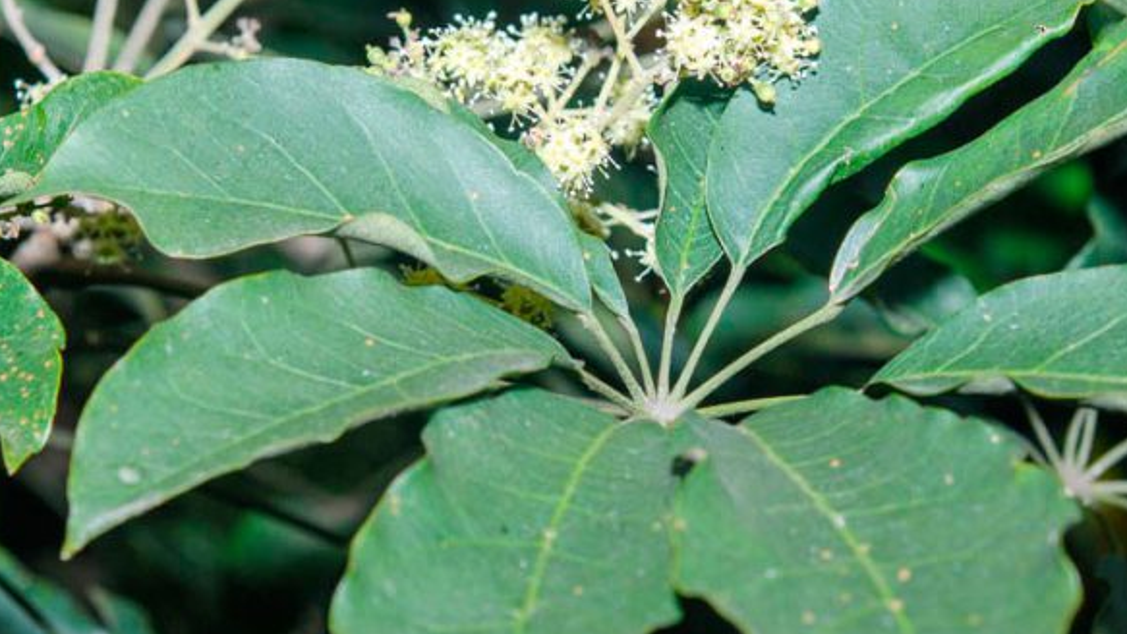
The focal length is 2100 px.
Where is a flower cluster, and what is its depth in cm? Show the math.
Location: (486, 60)
Opposite edges: (368, 53), (569, 66)
Span in the image = √((569 − 368)² + (66 − 53)²) = 201 px
Real span ≈ 4.3 cm
Distance from the camera = focal length × real span / span in the image = 2100 × 4.3 / 201 = 44.9 cm
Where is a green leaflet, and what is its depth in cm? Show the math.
Location: (319, 172)
Opposite edges: (80, 130), (571, 223)
Span in the image = √((571 − 80)² + (223 − 130)²) = 500 px
Real span ≈ 9.4 cm
Distance from the camera = focal length × real span / span in the image = 2100 × 9.4 / 500 = 39.5 cm
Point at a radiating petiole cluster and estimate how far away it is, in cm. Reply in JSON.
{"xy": [1120, 489], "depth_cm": 54.1}
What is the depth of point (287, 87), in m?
0.397
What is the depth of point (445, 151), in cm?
40.2
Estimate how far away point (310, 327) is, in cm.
37.2
